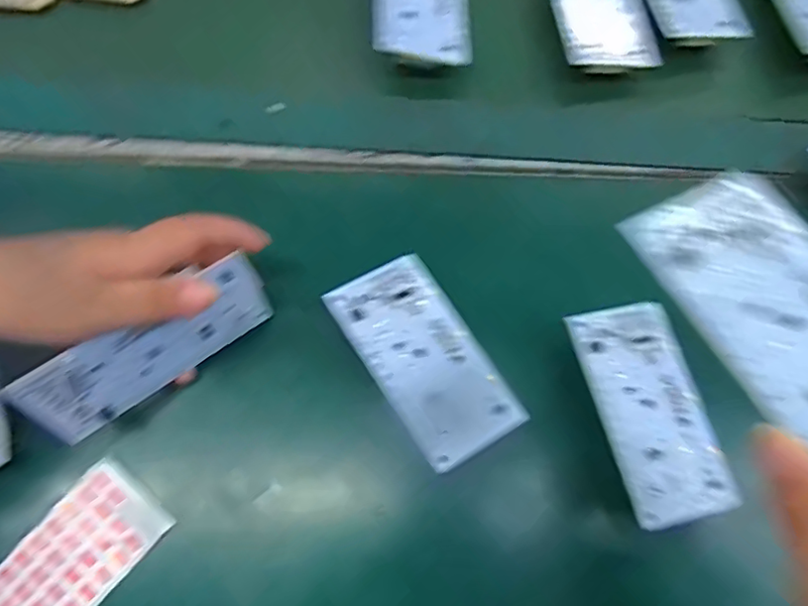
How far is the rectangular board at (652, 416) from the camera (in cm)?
30.5
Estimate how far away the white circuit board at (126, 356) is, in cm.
28.6
